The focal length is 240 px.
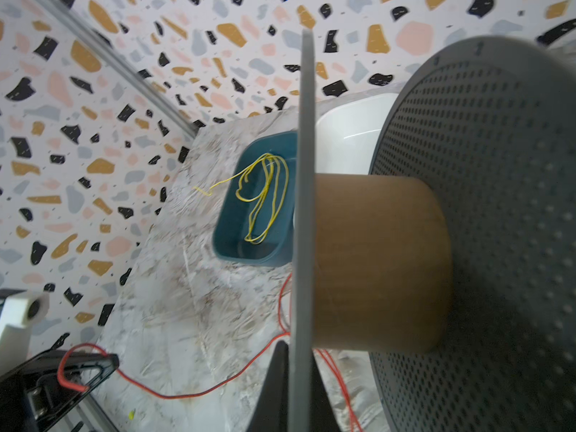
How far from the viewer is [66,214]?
2.007 ft

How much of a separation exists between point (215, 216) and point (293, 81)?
349 mm

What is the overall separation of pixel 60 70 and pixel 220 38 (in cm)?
40.1

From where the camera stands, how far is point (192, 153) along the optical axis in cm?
76.5

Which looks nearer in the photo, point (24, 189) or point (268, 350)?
point (268, 350)

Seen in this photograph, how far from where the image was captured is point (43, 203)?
1.900 feet

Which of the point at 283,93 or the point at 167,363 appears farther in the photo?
the point at 283,93

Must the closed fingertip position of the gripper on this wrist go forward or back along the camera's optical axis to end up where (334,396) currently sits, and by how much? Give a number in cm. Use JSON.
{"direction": "forward", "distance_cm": 21.0}

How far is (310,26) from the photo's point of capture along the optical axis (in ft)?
1.464

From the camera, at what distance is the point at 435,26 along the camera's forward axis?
0.385 m

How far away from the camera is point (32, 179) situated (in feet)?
1.845

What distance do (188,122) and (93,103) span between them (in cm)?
25.0

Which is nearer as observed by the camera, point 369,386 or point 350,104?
point 369,386

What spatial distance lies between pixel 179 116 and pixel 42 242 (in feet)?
1.562

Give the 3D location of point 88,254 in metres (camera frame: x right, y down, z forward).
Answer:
(-0.526, 0.094, 0.652)

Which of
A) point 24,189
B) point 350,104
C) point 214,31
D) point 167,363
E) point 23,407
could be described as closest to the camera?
point 23,407

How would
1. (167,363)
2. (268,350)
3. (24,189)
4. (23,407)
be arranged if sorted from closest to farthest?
1. (23,407)
2. (268,350)
3. (167,363)
4. (24,189)

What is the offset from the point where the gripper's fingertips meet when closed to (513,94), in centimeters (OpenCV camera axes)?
(6.6, -8.3, -2.4)

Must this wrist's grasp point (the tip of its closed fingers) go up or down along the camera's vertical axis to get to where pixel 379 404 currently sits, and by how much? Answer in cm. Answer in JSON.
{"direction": "down", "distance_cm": 15.2}

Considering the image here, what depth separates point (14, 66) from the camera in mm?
530

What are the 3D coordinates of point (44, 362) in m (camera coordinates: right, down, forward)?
(-0.260, 0.146, 0.265)

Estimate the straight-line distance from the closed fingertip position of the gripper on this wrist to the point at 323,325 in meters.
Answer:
0.017

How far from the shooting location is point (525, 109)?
67 millimetres

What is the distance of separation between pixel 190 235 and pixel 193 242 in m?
0.026

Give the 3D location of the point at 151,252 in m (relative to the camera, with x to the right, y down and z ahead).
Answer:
(-0.361, 0.090, 0.653)

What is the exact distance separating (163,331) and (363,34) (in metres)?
0.659

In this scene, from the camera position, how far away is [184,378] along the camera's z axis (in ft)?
1.416
